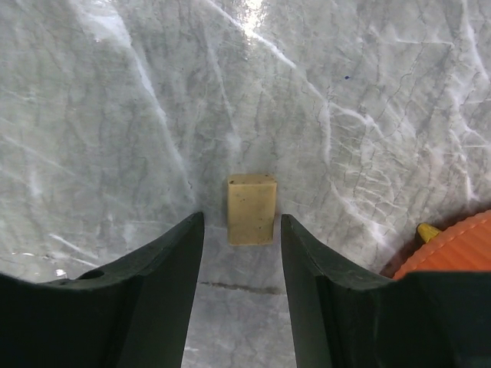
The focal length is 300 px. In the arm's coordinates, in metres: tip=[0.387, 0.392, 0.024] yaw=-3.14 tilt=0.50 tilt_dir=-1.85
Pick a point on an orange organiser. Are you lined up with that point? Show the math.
Orange organiser: at (461, 248)
Going straight down, the gripper lands at: (240, 219)
Gap right in the picture ≈ 0.101 m
Gap up in the picture ≈ -0.007 m
Picture right, in the arm's axes = (cos(yaw), sin(yaw)) = (cos(-3.14), sin(-3.14)) = (-1.000, -0.002)
Picture up, in the arm's axes = (-sin(yaw), cos(yaw)) = (0.002, -1.000)
Move = gap right · picture right + gap up · picture up = 0.101 · (-1.000, -0.002) + (-0.007) · (0.002, -1.000) = (-0.101, 0.007) m
Target = tip + move = (0.387, 0.392) + (-0.101, 0.007) = (0.286, 0.399) m
Length of the move = √((-0.101)² + 0.007²) = 0.101 m
Lined up (within 0.02 m)? 0.101 ≥ 0.02, so no
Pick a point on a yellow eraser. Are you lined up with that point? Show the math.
Yellow eraser: at (251, 191)
Going straight down, the gripper lands at: (240, 219)
Gap right in the picture ≈ 0.004 m
Gap up in the picture ≈ 0.019 m
Picture right, in the arm's axes = (cos(yaw), sin(yaw)) = (cos(-3.14), sin(-3.14)) = (-1.000, -0.002)
Picture up, in the arm's axes = (-sin(yaw), cos(yaw)) = (0.002, -1.000)
Move = gap right · picture right + gap up · picture up = 0.004 · (-1.000, -0.002) + 0.019 · (0.002, -1.000) = (-0.004, -0.019) m
Target = tip + move = (0.387, 0.392) + (-0.004, -0.019) = (0.383, 0.373) m
Length of the move = √((-0.004)² + (-0.019)²) = 0.019 m
Lined up (within 0.02 m)? 0.019 < 0.02, so yes
